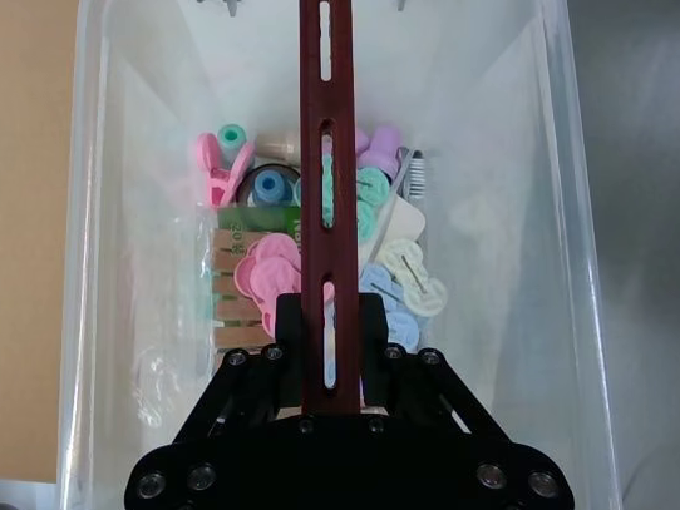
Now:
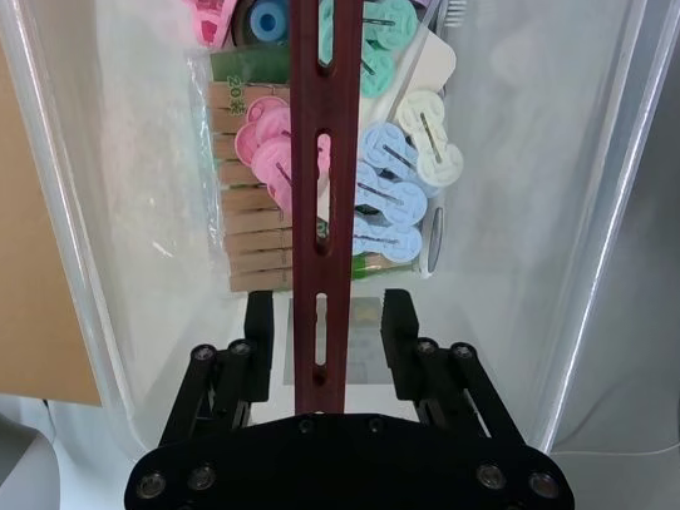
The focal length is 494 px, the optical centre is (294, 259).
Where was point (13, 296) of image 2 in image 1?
[41, 376]
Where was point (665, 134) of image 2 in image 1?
[632, 207]
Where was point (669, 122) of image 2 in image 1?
[633, 195]
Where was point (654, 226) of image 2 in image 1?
[642, 291]
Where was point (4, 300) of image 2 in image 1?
[33, 381]
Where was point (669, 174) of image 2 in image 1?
[644, 242]
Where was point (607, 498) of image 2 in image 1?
out of view
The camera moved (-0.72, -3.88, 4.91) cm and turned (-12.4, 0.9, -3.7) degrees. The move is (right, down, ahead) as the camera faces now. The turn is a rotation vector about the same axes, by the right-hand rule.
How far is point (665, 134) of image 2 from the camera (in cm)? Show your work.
Match in image 1: (632, 207)
Lens distortion: small
Corrected for the turn = (632, 207) rotated by (12.4, -0.9, 3.7) degrees = (641, 119)
Shift in x = 641 − 665 = -24 px
Pixels from centre = 641 − 294 = 347 px
Depth = (focal length × move right − pixels from centre × move ahead) ÷ shift = (494 × (-0.72) − 347 × 4.91) ÷ (-24) = (-355.68 − 1703.77) ÷ (-24) = -2059.45 ÷ (-24) = 85.8 cm
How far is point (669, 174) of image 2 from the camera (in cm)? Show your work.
Match in image 1: (644, 242)
Lens distortion: small
Corrected for the turn = (644, 242) rotated by (12.4, -0.9, 3.7) degrees = (645, 156)
Shift in x = 645 − 669 = -24 px
Pixels from centre = 645 − 294 = 351 px
Depth = (focal length × move right − pixels from centre × move ahead) ÷ shift = (494 × (-0.72) − 351 × 4.91) ÷ (-24) = (-355.68 − 1723.41) ÷ (-24) = -2079.09 ÷ (-24) = 86.6 cm
